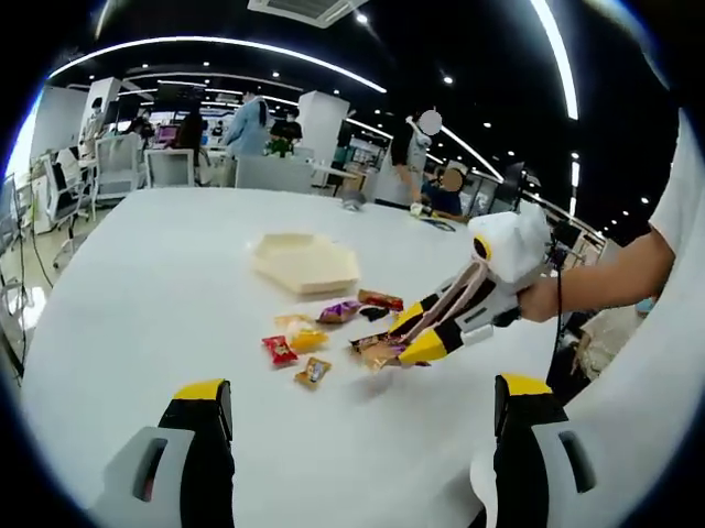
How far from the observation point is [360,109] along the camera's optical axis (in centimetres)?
504.2

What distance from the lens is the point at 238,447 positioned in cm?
14.1

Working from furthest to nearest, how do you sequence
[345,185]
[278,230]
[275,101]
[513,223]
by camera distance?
[275,101], [345,185], [278,230], [513,223]

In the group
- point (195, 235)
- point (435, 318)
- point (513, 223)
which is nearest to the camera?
point (513, 223)

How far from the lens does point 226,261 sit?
38.7 centimetres

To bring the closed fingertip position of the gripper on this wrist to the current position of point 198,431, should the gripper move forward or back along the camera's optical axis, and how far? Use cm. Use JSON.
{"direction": "back", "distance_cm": 7.4}

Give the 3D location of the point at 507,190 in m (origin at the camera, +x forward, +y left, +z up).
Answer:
(1.845, -1.444, 0.789)

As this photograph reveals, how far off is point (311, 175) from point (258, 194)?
17.91 inches

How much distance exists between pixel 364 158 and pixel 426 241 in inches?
203.34

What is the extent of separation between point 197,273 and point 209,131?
6.635 metres

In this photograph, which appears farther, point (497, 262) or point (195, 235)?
point (195, 235)

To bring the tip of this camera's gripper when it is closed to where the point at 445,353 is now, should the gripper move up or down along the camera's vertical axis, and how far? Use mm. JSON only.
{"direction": "down", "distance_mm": 30}

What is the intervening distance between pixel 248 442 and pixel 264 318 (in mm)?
178

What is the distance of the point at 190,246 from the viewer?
15.27 inches

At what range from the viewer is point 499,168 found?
194.69 inches

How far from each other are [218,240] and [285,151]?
287.9 centimetres

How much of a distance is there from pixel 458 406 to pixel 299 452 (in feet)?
0.679

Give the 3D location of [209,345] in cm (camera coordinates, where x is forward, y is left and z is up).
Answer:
(22.5, 17.6, -8.8)

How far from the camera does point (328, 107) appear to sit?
457.9 centimetres

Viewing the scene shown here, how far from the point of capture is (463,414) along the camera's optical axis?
23.9 cm

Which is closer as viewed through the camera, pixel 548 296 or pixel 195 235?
pixel 548 296

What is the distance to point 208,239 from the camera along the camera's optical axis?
17.18 inches

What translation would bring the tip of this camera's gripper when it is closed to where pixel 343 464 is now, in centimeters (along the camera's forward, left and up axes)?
(3.4, 1.2, -12.5)

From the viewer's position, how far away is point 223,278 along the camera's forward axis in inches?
13.41

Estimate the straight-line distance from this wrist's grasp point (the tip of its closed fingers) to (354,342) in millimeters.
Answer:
179

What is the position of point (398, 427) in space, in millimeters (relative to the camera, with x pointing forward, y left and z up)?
(209, -42, -168)

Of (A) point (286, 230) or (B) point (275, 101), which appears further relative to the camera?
(B) point (275, 101)
